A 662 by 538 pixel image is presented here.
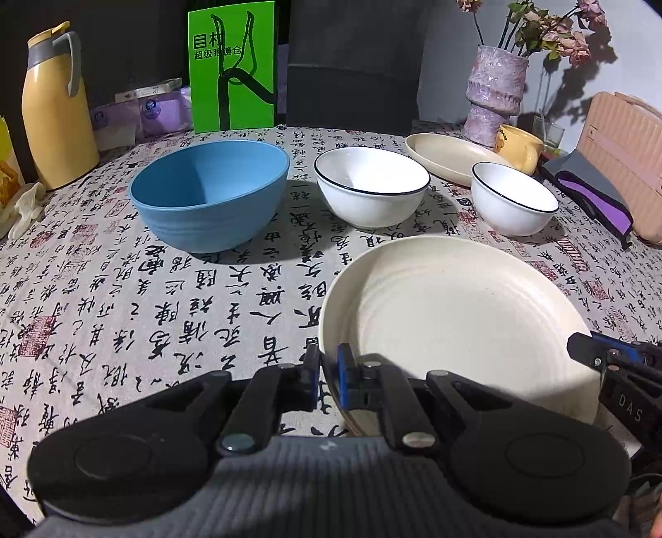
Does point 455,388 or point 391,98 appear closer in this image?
point 455,388

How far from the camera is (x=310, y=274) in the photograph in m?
0.263

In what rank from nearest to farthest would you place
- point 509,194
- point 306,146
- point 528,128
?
point 509,194 < point 306,146 < point 528,128

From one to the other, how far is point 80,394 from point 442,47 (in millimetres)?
2006

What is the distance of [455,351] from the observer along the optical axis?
192mm

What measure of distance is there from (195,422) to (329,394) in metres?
0.133

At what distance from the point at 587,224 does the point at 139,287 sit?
0.647m

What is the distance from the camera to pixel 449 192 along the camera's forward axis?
400 mm

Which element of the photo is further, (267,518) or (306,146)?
(306,146)

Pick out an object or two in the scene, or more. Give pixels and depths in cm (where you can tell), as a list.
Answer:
- yellow thermos (54, 112)
- blue bowl (211, 195)
- purple vase (495, 99): 53.3 cm
- big white bowl (372, 186)
- small white bowl (513, 199)
- large cream plate (455, 315): 21.2 cm

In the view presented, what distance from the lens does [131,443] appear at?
0.158 ft

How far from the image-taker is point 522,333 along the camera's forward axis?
0.651ft

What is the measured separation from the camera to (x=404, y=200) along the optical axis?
0.264 m

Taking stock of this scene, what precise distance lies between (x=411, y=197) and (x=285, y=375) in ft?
0.710

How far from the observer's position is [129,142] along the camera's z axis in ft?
1.679

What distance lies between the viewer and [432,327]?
0.669ft

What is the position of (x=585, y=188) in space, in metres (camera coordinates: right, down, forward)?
(0.471, -0.161, 0.405)

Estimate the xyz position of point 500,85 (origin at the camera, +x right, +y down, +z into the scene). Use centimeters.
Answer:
(37.5, -41.6, 50.7)
